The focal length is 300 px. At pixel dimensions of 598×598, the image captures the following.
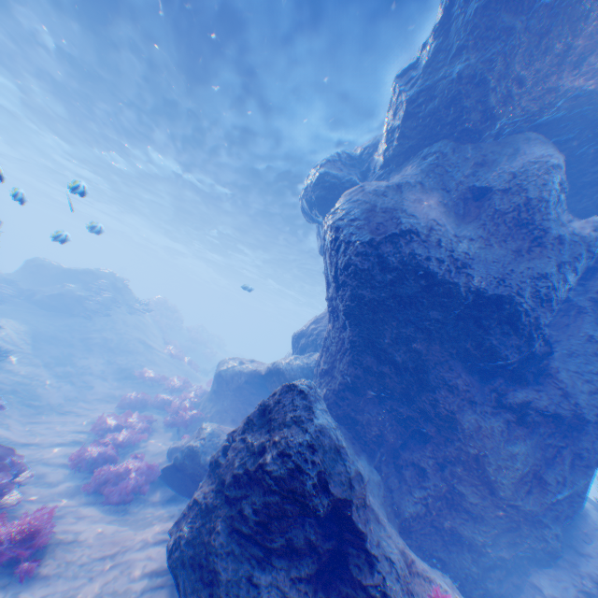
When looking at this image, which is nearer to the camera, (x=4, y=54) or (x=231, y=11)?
(x=231, y=11)

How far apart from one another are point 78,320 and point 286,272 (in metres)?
21.5

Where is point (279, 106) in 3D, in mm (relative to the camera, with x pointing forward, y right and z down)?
(11836, -758, -7638)

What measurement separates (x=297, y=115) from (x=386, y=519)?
13.2 meters

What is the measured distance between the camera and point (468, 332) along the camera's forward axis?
6242mm

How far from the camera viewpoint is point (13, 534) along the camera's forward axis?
5.13 m

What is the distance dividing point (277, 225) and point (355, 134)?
12.3 meters

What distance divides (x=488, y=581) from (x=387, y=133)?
11.0 meters

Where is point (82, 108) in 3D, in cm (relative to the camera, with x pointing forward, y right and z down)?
(1773, -1283, -1128)

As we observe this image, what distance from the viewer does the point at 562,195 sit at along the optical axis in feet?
20.7

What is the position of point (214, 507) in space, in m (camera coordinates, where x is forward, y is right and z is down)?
(4.91, -1.39, 3.43)

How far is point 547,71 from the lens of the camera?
5.61 m

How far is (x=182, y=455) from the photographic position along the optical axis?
27.1 ft

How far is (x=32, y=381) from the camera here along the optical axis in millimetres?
12797

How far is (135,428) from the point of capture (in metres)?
11.6

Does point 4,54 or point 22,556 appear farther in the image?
point 4,54

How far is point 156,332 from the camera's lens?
24.9 m

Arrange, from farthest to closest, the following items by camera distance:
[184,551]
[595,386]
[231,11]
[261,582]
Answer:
[231,11], [595,386], [184,551], [261,582]

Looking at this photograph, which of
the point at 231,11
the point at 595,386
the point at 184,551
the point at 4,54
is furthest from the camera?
the point at 4,54

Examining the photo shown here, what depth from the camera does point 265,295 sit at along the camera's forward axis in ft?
193

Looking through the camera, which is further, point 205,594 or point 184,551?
point 184,551

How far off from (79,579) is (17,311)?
18677 mm

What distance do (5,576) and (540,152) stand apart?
12.5 metres
